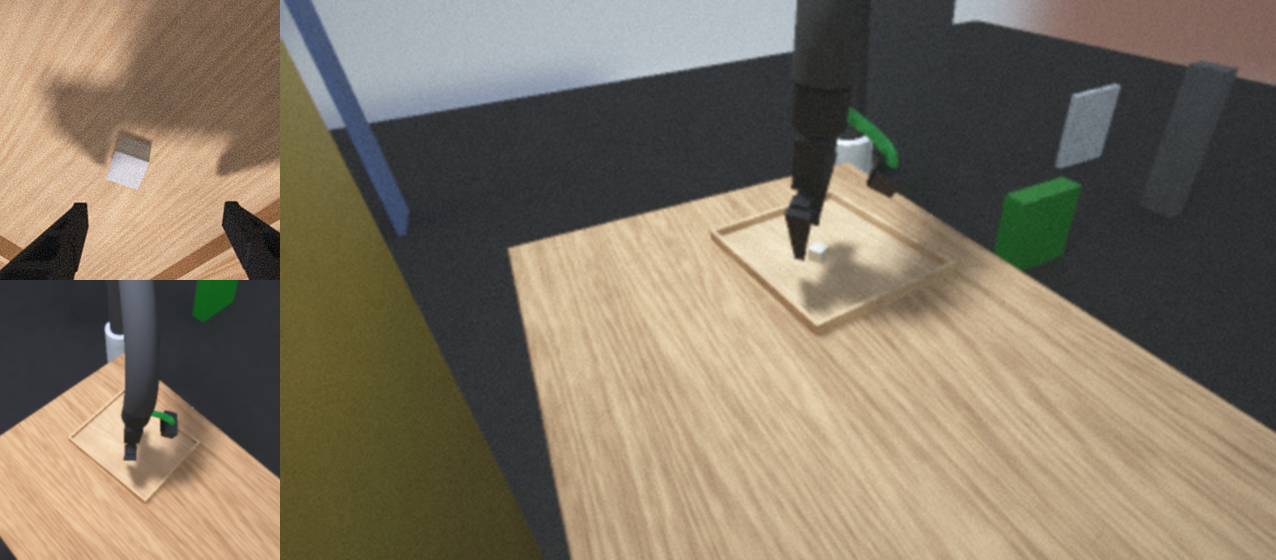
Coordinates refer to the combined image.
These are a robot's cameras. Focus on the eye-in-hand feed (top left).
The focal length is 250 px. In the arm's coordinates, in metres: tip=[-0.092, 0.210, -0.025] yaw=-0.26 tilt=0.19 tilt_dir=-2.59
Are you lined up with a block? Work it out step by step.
Block: at (129, 162)
Spot straight below the gripper: (158, 170)
Offset right in the picture ≈ -0.016 m
Offset up in the picture ≈ 0.016 m
Picture right, in the arm's axes = (cos(yaw), sin(yaw)) = (cos(-0.26), sin(-0.26)) = (0.966, -0.257)
Picture up, in the arm's axes = (-sin(yaw), cos(yaw)) = (0.257, 0.966)
Move = offset right · picture right + offset up · picture up = -0.016 · (0.966, -0.257) + 0.016 · (0.257, 0.966) = (-0.011, 0.020) m
Target = tip + move = (-0.092, 0.210) + (-0.011, 0.020) = (-0.103, 0.230) m
Length of the move = √((-0.011)² + 0.020²) = 0.023 m
Lined up (within 0.02 m)? 0.023 ≥ 0.02, so no
